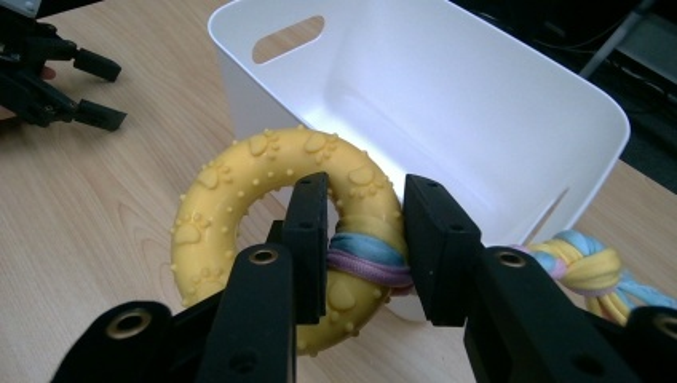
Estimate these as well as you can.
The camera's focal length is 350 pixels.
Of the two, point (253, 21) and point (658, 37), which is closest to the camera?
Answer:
Point (253, 21).
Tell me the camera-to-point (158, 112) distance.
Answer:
378 mm.
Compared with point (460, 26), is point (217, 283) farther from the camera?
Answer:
No.
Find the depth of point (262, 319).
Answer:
55 mm.
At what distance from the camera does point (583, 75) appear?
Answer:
1376 mm.
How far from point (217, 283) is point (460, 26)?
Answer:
276 mm.
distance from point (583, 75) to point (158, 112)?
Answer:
1589 mm.
